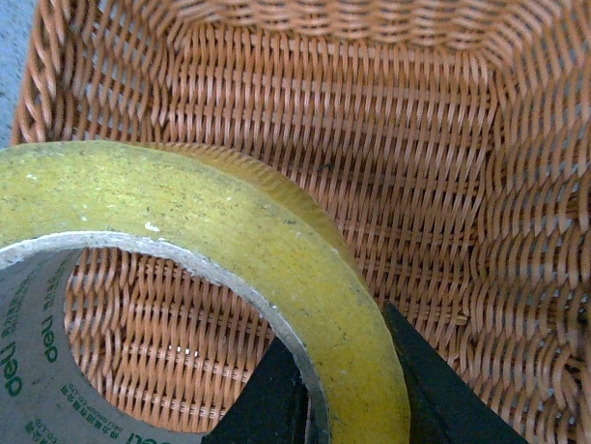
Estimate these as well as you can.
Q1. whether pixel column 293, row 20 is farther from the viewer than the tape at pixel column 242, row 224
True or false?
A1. true

